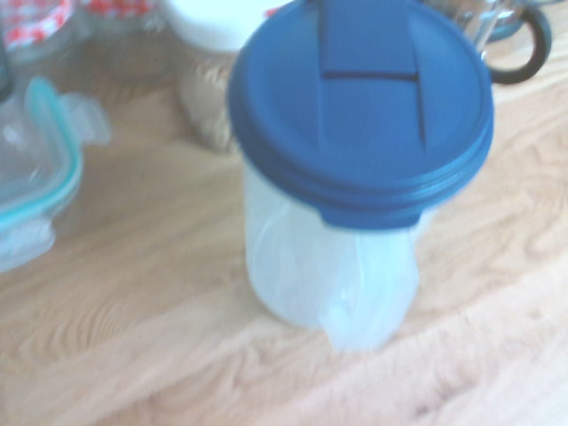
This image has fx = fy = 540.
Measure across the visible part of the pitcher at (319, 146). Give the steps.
True span ~ 11.1 cm
Opposite edges: (228, 100), (436, 206)
Span in the image = sqrt((436 - 228)**2 + (206 - 100)**2) = 233 px
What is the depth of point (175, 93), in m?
0.522
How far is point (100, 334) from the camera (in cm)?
40.6
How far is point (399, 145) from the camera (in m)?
0.241
